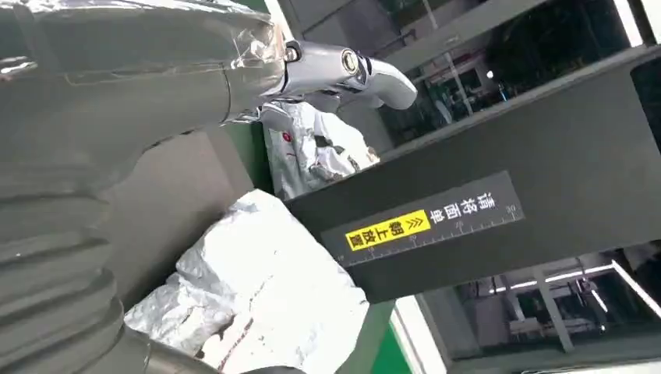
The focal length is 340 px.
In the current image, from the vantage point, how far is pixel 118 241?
26.6cm

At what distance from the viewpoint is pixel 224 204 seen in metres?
0.40

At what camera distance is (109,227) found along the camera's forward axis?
0.864 ft

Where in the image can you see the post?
(468, 219)

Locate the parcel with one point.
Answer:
(257, 297)
